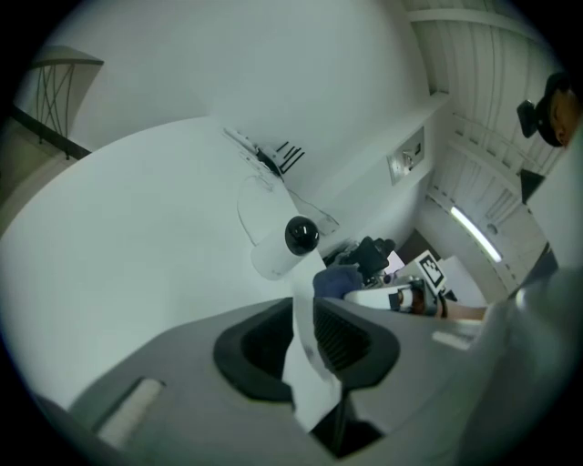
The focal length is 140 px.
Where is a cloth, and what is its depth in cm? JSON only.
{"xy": [338, 279], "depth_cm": 17.1}
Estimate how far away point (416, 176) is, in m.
1.358
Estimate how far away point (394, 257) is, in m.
2.056
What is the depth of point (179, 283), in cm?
11.3
